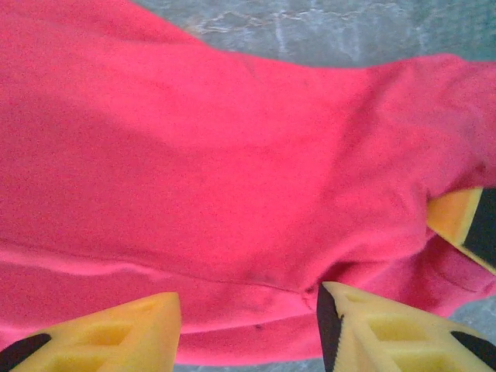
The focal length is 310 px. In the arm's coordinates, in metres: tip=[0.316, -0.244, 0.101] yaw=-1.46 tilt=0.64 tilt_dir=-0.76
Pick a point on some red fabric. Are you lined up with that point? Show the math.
Red fabric: at (171, 163)
Where the gripper would land if it went straight down: (174, 244)
Gap right in the image ~ 0.001 m
Gap up in the image ~ 0.044 m
Image right, in the arm's axes = (cos(yaw), sin(yaw)) = (cos(-1.46), sin(-1.46)) = (0.111, -0.994)
Image up, in the arm's axes = (-sin(yaw), cos(yaw)) = (0.994, 0.111)
Move = gap right * image right + gap up * image up = 0.001 * (0.111, -0.994) + 0.044 * (0.994, 0.111) = (0.044, 0.004) m
Goal = tip + move = (0.316, -0.244) + (0.044, 0.004) = (0.360, -0.240) m
Distance to move = sqrt(0.044**2 + 0.004**2) = 0.044 m
Lined up (within 0.02 m)? 0.044 >= 0.02, so no
